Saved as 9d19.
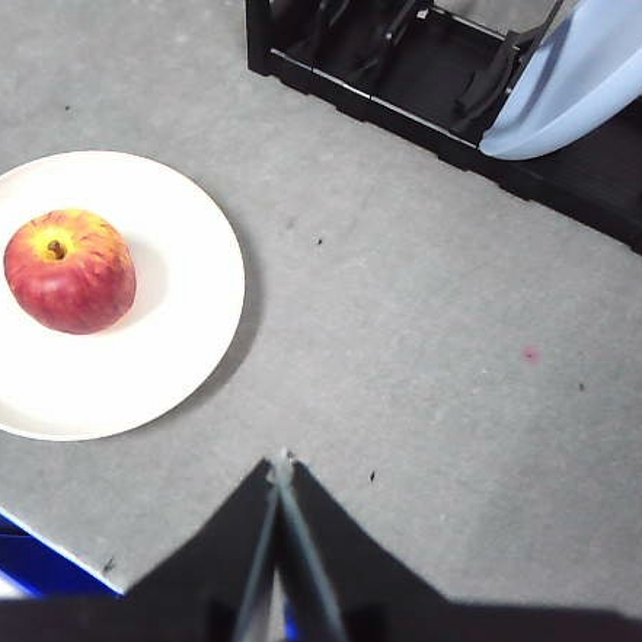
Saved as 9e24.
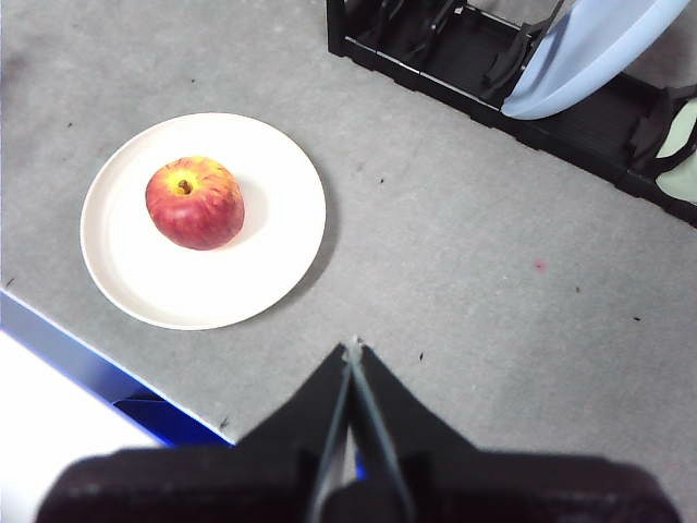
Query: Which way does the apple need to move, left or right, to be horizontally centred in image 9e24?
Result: right
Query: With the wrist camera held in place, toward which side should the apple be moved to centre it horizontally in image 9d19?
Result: right
